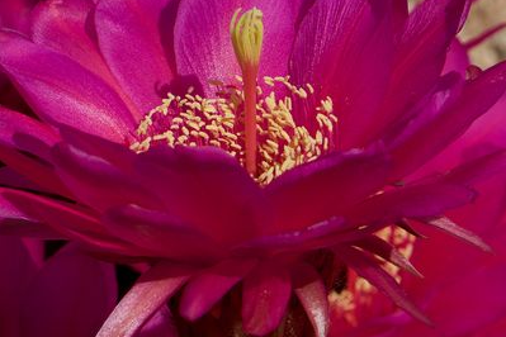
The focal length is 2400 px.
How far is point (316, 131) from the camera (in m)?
0.575
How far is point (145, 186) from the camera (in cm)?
49.9
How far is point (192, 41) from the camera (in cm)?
58.4
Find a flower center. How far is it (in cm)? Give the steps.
Pixel: (245, 115)
Edge pixels: (149, 113), (334, 118)
Apparent size = sqrt((334 - 149)^2 + (118 - 113)^2) = 185 px
Real size ≈ 4.5 cm
Distance from the camera = focal length * real size / apparent size = 2400 * 4.5 / 185 = 58.4 cm
